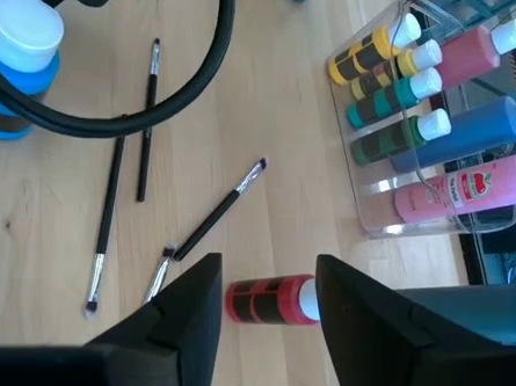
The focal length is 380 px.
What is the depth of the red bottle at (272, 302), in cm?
25.6
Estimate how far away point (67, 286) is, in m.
0.232
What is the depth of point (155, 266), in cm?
27.0
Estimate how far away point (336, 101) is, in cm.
44.9
